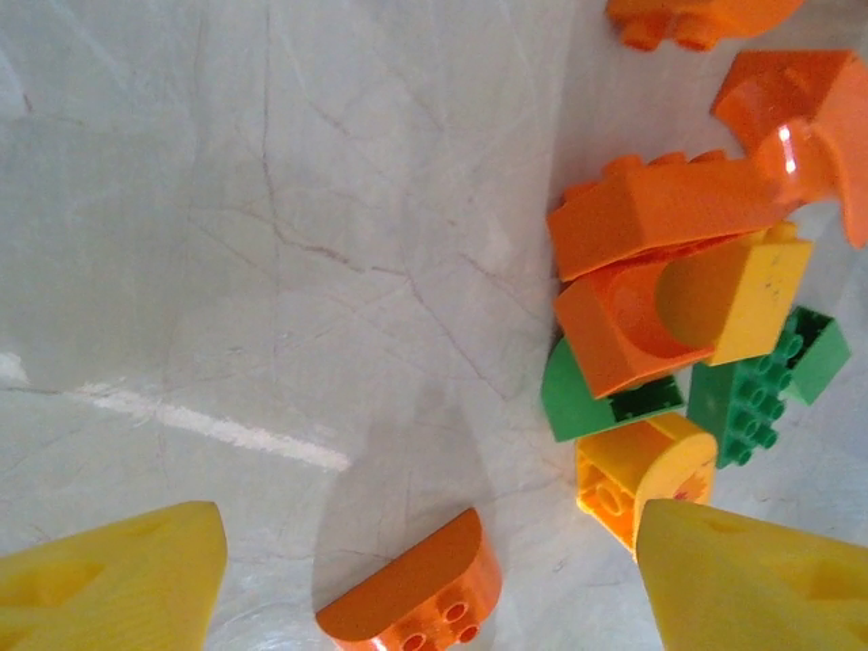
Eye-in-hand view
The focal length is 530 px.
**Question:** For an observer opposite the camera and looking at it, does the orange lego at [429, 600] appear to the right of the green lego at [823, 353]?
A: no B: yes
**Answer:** B

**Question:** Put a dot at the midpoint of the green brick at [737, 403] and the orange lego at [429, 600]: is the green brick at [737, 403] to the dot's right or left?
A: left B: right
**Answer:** B

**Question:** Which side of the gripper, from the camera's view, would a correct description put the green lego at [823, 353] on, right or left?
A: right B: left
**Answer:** A

